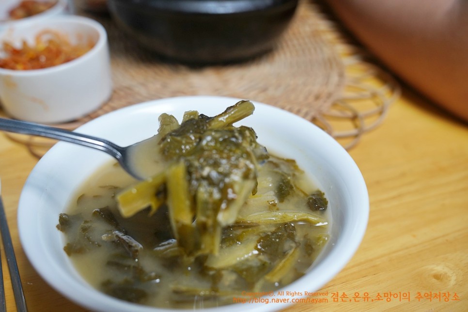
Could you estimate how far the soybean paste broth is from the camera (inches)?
approximately 11.0 inches
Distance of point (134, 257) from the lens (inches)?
approximately 11.2 inches
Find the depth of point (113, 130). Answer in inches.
approximately 13.0 inches
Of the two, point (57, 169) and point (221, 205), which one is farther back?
point (57, 169)
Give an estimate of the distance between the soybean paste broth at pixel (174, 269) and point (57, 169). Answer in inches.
approximately 3.1 inches
